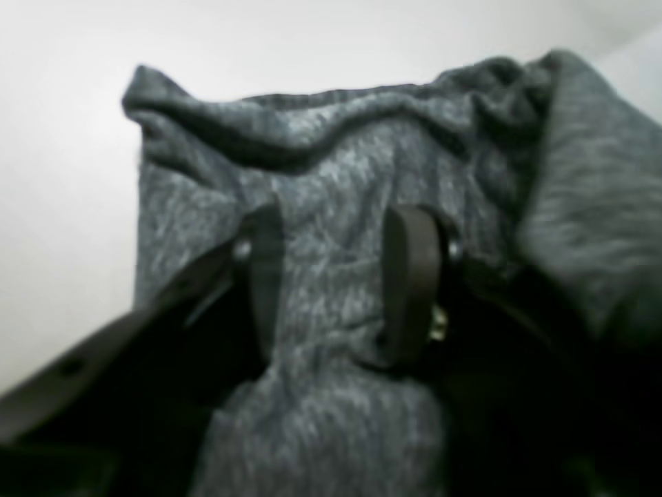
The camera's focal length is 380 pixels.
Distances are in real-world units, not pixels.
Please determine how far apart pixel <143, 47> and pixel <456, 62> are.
12.0 cm

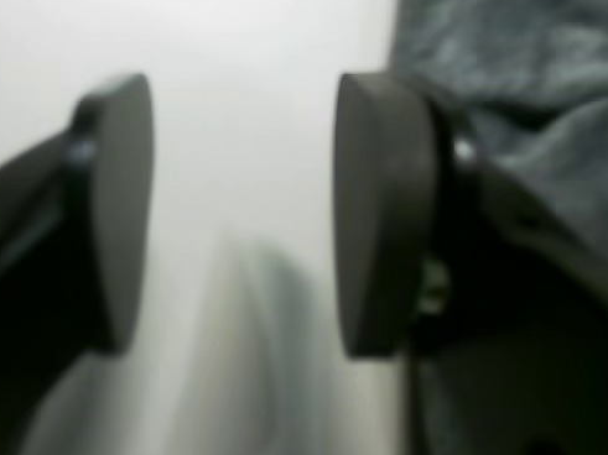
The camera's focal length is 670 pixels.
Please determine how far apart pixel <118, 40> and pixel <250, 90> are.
3.1 cm

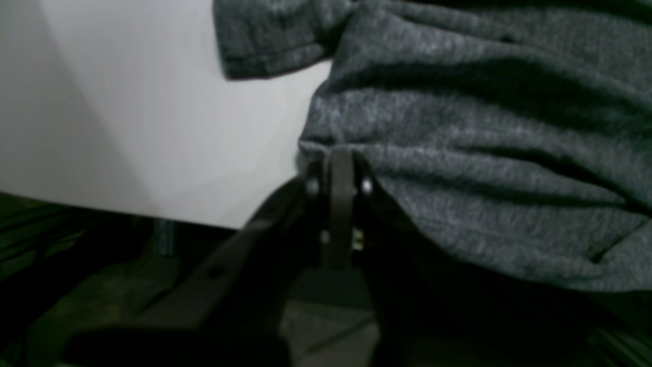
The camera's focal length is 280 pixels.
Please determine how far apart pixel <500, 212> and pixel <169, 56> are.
17.6 cm

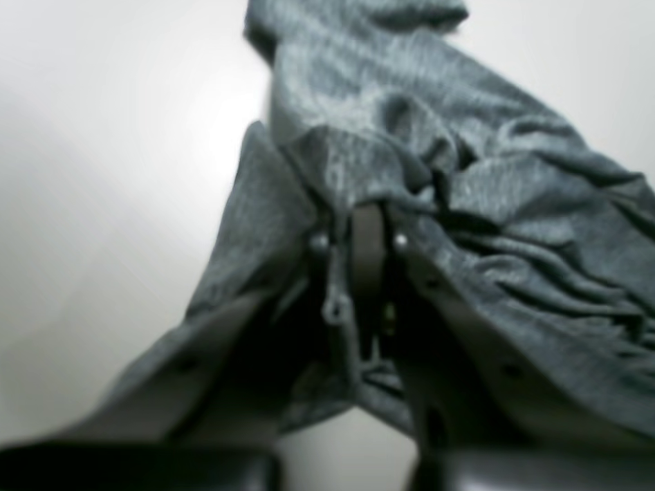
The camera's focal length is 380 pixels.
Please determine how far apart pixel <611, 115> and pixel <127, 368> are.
38.9 cm

